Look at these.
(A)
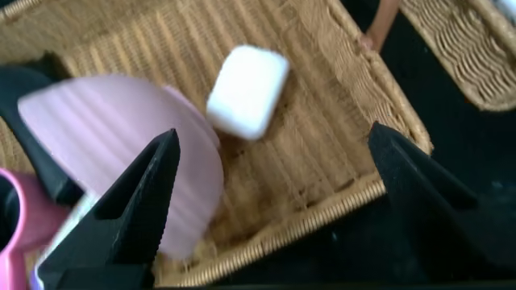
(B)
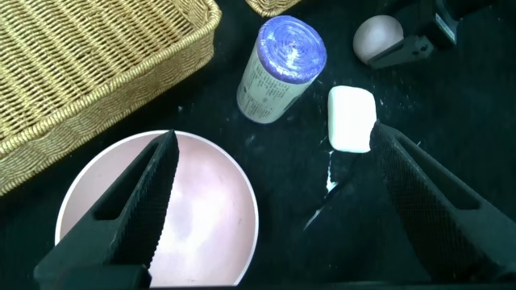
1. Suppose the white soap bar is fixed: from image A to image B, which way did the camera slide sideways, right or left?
left
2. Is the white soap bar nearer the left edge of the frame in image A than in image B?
yes
